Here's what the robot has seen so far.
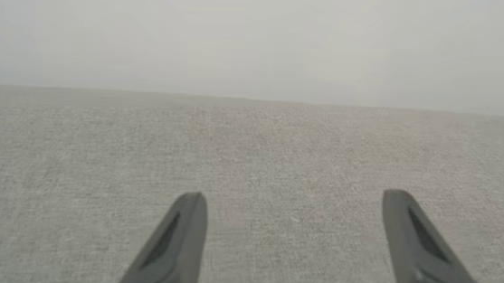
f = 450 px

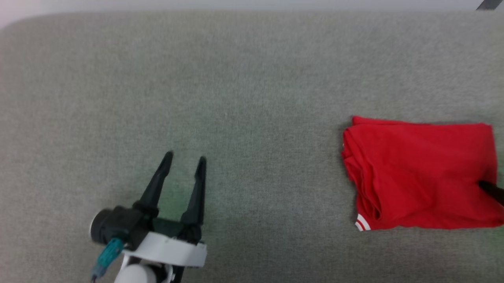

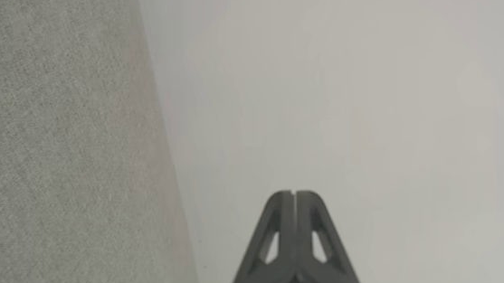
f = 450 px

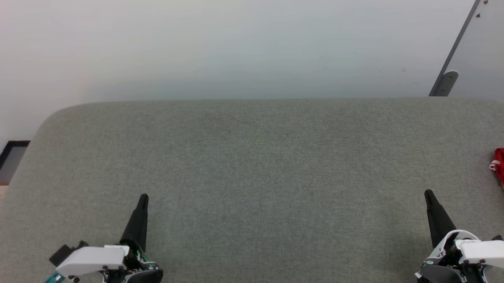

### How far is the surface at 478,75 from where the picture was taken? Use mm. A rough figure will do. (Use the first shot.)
617 millimetres or so.

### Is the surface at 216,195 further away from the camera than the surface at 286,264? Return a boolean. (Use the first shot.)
true

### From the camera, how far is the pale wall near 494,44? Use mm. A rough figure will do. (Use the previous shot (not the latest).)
I'd say 505 millimetres.

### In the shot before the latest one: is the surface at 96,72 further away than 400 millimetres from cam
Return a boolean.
false

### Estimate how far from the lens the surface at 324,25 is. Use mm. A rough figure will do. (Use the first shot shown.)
The depth is 541 millimetres.

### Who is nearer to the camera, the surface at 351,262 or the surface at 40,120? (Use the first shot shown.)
Looks like the surface at 351,262.

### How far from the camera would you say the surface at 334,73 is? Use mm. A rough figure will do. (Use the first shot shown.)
580 millimetres.

